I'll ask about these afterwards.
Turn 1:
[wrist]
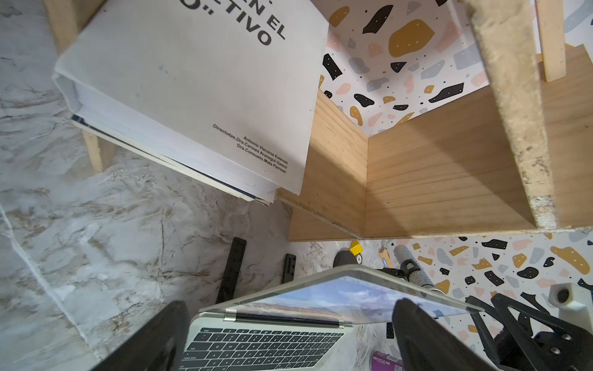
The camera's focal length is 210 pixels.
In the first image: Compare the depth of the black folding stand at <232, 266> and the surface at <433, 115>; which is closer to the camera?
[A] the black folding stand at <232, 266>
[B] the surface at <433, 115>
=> B
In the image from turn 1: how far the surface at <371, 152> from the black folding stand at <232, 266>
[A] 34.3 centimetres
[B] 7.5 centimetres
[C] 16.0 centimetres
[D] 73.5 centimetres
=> A
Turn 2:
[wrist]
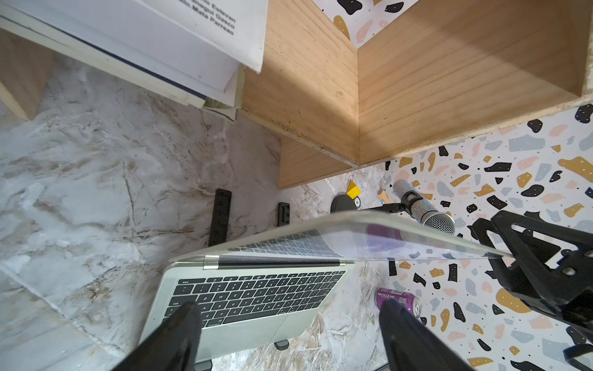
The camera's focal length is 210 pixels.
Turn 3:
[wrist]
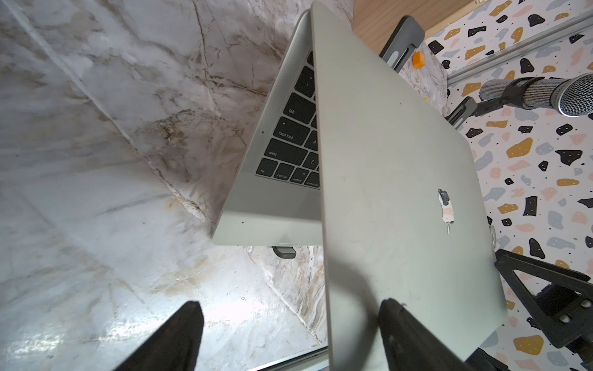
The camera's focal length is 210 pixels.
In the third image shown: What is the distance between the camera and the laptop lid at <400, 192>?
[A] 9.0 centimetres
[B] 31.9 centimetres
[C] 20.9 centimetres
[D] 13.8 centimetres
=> D
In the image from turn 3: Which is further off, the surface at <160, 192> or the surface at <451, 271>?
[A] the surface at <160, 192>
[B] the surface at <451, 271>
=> A
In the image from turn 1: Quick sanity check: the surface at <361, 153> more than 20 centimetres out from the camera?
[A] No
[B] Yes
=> B
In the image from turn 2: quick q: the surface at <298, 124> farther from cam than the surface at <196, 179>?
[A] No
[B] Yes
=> A
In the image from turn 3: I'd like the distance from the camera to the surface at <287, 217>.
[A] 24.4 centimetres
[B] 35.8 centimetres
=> A
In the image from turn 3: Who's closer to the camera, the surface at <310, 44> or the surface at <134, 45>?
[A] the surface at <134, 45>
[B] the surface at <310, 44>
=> B
